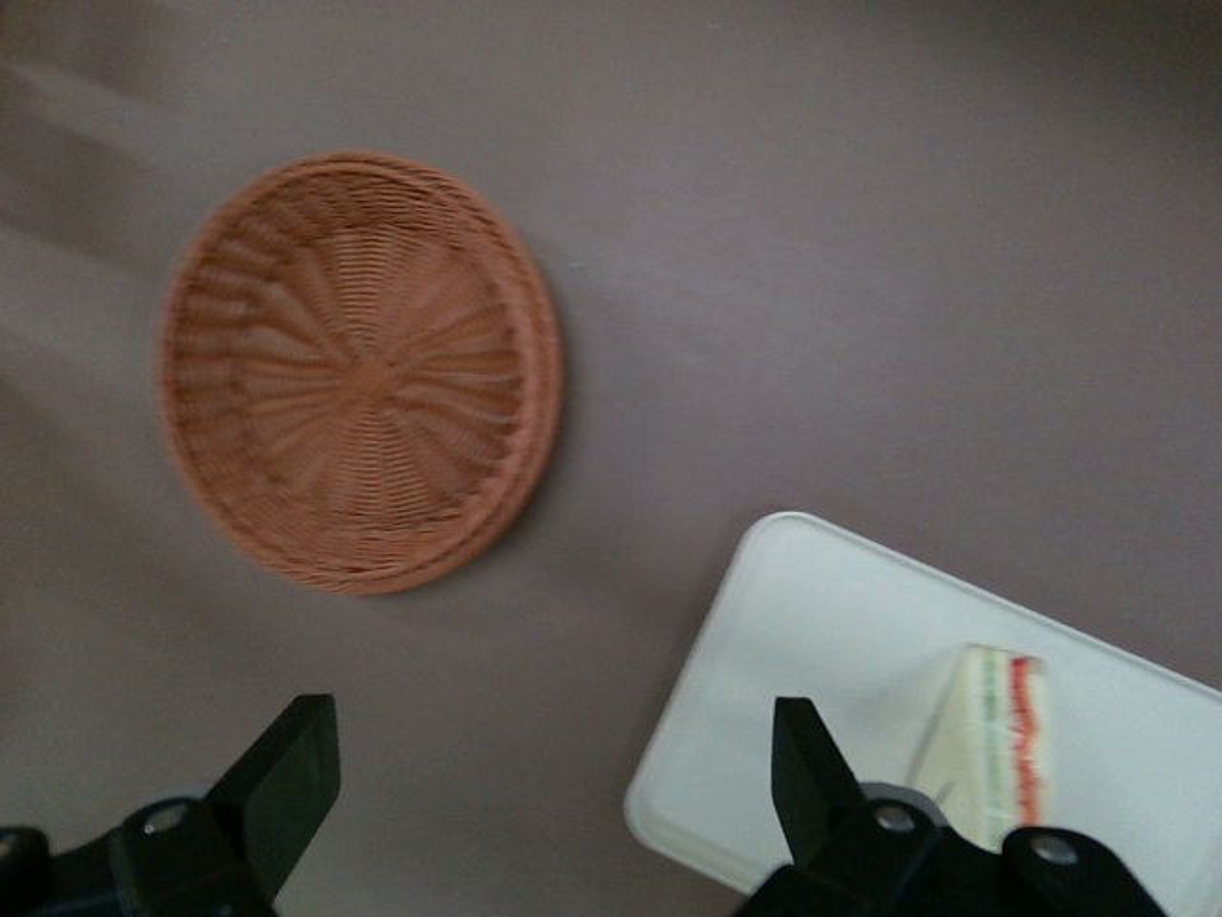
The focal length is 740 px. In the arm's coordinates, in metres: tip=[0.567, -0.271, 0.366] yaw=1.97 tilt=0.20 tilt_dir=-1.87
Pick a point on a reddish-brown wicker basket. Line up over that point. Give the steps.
Reddish-brown wicker basket: pixel (363, 342)
Where the gripper would land: (674, 521)
Offset right in the picture ≈ -0.222 m
Offset up in the picture ≈ 0.130 m
Picture right, in the arm's axes = (cos(yaw), sin(yaw)) = (cos(1.97), sin(1.97)) = (-0.389, 0.921)
Picture up, in the arm's axes = (-sin(yaw), cos(yaw)) = (-0.921, -0.389)
Move = offset right × picture right + offset up × picture up = -0.222 × (-0.389, 0.921) + 0.130 × (-0.921, -0.389) = (-0.033, -0.255) m
New position = tip + move = (0.567, -0.271) + (-0.033, -0.255) = (0.534, -0.526) m
Length of the move = √((-0.033)² + (-0.255)²) = 0.257 m
Lined up before the move (within 0.02 m)? 0.257 ≥ 0.02, so no
